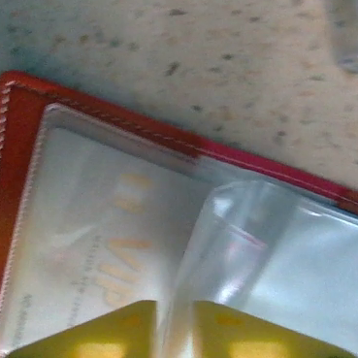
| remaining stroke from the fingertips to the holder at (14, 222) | 3.3 cm. |
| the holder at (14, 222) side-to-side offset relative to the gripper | Left: 5.1 cm. |
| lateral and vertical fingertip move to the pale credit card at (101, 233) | Left: 2.3 cm and up: 0.3 cm. |
